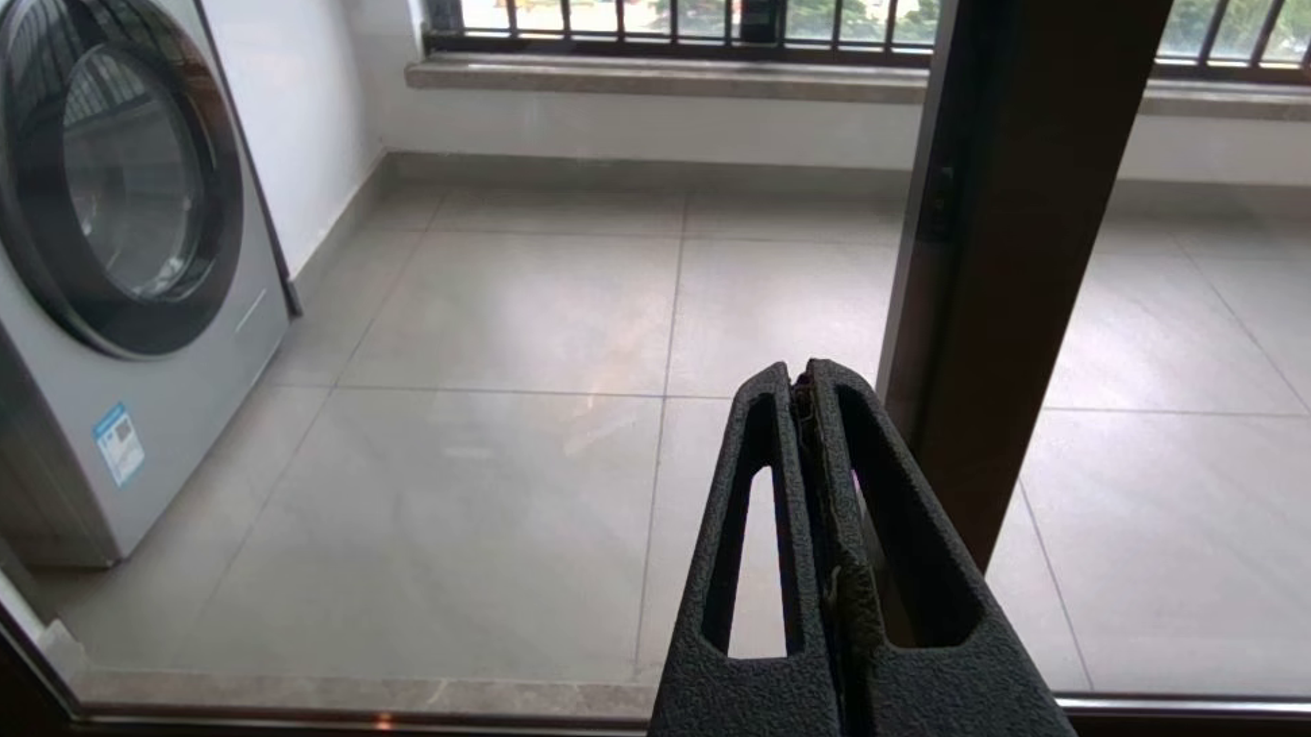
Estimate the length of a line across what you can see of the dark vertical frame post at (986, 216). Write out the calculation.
Real size ≈ 12.2 cm
Edges: (910, 193), (1091, 249)
Apparent size = √((1091 − 910)² + (249 − 193)²) = 189 px
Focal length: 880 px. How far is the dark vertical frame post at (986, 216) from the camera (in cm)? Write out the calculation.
Depth = focal length × real size / apparent size = 880 × 12.2 / 189 = 56.8 cm
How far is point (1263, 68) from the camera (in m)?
2.12
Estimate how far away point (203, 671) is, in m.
1.14
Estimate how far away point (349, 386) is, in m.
1.58
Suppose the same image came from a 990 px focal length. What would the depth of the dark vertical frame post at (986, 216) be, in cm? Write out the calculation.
Depth = focal length × real size / apparent size = 990 × 12.2 / 189 = 63.9 cm
